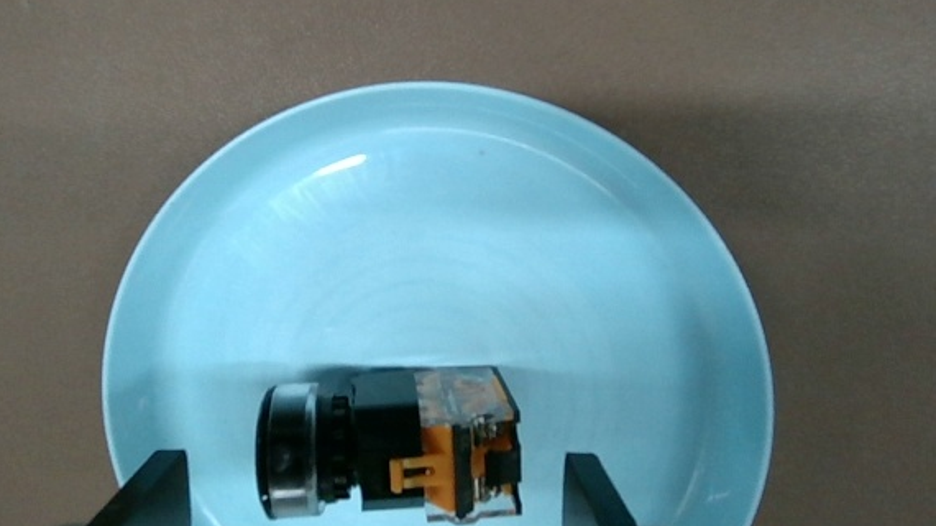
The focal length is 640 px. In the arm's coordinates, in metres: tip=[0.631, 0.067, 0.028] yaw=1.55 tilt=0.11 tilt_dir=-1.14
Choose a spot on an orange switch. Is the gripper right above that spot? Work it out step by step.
Orange switch: pixel (393, 441)
Spot straight below the gripper: (375, 487)
Gap right in the picture ≈ 0.005 m
Gap up in the picture ≈ 0.014 m
Picture right, in the arm's axes = (cos(yaw), sin(yaw)) = (cos(1.55), sin(1.55)) = (0.021, 1.000)
Picture up, in the arm's axes = (-sin(yaw), cos(yaw)) = (-1.000, 0.021)
Move = gap right * picture right + gap up * picture up = 0.005 * (0.021, 1.000) + 0.014 * (-1.000, 0.021) = (-0.014, 0.005) m
Goal = tip + move = (0.631, 0.067) + (-0.014, 0.005) = (0.617, 0.072) m
Length of the move = sqrt((-0.014)^2 + 0.005^2) = 0.015 m
Lined up (within 0.02 m)? 0.015 < 0.02, so yes
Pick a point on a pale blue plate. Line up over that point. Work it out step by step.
Pale blue plate: pixel (674, 273)
Spot straight below the gripper: (375, 487)
Gap right in the picture ≈ 0.079 m
Gap up in the picture ≈ 0.052 m
Picture right, in the arm's axes = (cos(yaw), sin(yaw)) = (cos(1.55), sin(1.55)) = (0.021, 1.000)
Picture up, in the arm's axes = (-sin(yaw), cos(yaw)) = (-1.000, 0.021)
Move = gap right * picture right + gap up * picture up = 0.079 * (0.021, 1.000) + 0.052 * (-1.000, 0.021) = (-0.050, 0.080) m
Goal = tip + move = (0.631, 0.067) + (-0.050, 0.080) = (0.581, 0.147) m
Length of the move = sqrt((-0.050)^2 + 0.080^2) = 0.094 m
Lined up before the move (within 0.02 m)? 0.094 >= 0.02, so no
